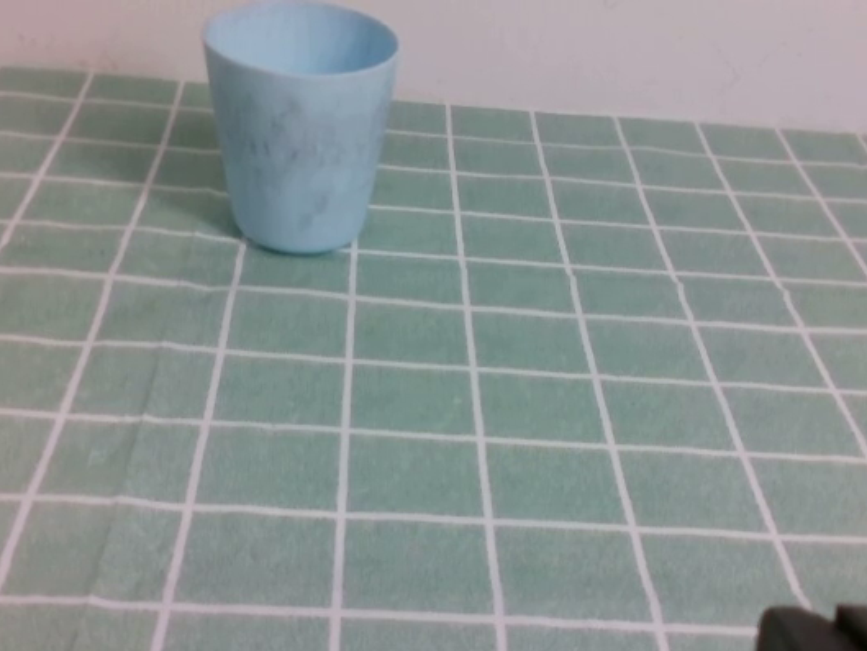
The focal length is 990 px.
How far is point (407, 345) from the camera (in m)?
0.401
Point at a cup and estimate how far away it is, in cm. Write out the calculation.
Location: (328, 102)
Opposite edges: (217, 127), (384, 127)
Apparent span = 384 − 217 = 167 px
True span ≈ 6.8 cm
Distance = focal length × true span / apparent span = 990 × 6.8 / 167 = 40.3 cm
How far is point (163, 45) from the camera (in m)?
0.543
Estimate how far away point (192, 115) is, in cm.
52.6
